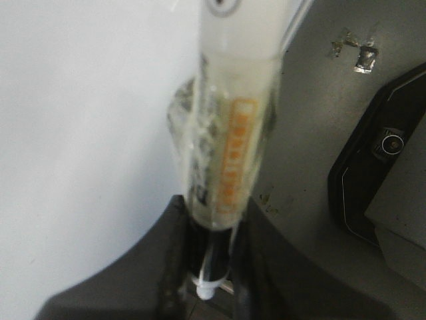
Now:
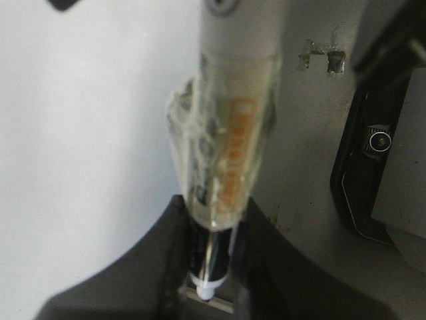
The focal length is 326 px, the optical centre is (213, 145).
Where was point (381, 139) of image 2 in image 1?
[394, 143]
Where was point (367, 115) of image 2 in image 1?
[385, 116]
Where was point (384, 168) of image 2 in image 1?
[389, 171]
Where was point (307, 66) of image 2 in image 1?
[337, 55]
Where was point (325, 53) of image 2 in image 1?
[358, 46]
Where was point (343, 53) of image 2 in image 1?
[377, 50]
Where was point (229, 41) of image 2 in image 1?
moved
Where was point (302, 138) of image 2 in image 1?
[313, 125]
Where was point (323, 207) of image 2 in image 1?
[316, 196]
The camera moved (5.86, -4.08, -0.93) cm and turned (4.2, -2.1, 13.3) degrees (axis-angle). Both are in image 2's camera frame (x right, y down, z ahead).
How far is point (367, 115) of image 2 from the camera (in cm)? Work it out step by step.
In image 1: (385, 116)
Lens distortion: small
Corrected for the turn = (385, 116) rotated by (-4.2, 2.1, -13.3) degrees = (390, 99)
Shift in x = 390 - 367 = 23 px
Pixels from centre = 390 - 213 = 177 px
Depth = (focal length * move right - pixels from centre * move ahead) / shift = (326 * 5.86 - 177 * (-0.93)) / 23 = (1910.36 - (-164.61)) / 23 = 2074.97 / 23 = 90.2 cm
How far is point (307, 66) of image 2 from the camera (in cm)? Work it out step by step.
In image 1: (337, 55)
Lens distortion: small
Corrected for the turn = (337, 55) rotated by (-4.2, 2.1, -13.3) degrees = (327, 52)
Shift in x = 327 - 307 = 20 px
Pixels from centre = 327 - 213 = 114 px
Depth = (focal length * move right - pixels from centre * move ahead) / shift = (326 * 5.86 - 114 * (-0.93)) / 20 = (1910.36 - (-106.02)) / 20 = 2016.38 / 20 = 100.8 cm
